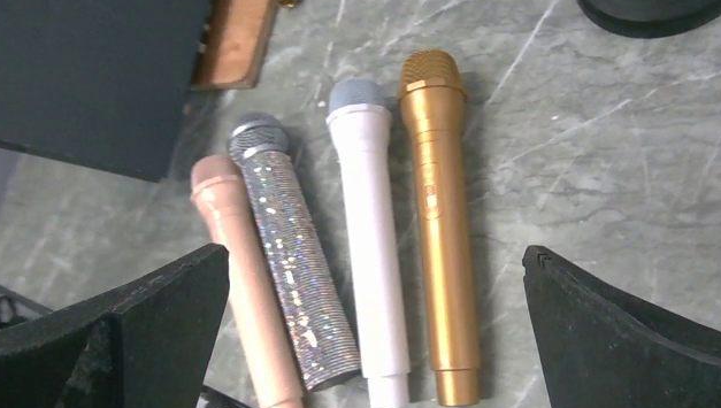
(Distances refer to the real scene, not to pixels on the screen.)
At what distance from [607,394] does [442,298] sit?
22.0 cm

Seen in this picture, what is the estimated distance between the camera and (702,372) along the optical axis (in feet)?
0.193

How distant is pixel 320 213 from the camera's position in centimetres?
41.0

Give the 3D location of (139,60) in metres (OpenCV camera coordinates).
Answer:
(-0.205, -0.134, 0.473)

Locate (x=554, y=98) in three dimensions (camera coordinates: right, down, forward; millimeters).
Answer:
(132, -72, 327)

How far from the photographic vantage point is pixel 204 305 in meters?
0.133

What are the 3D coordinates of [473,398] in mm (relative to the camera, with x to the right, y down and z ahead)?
(66, 113, 289)

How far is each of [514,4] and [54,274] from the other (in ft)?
1.867

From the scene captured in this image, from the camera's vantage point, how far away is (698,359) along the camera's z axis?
0.062 m

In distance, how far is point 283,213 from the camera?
1.253ft

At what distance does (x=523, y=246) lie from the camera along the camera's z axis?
0.315 m

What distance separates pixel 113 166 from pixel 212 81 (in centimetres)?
12.6

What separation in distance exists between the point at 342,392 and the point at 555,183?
0.208 m

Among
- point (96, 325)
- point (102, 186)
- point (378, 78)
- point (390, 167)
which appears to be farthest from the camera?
point (102, 186)

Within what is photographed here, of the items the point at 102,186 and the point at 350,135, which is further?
the point at 102,186

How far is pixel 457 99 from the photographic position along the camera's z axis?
1.082ft

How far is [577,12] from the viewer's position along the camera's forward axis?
333 mm

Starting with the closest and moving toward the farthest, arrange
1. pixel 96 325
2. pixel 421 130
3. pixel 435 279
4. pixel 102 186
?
pixel 96 325 < pixel 435 279 < pixel 421 130 < pixel 102 186

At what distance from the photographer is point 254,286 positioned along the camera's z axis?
0.391 metres

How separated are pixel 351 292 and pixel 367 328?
1.99 inches

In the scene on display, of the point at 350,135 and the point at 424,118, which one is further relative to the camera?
the point at 350,135

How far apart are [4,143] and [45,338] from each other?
1.384 ft

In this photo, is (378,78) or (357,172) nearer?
(357,172)
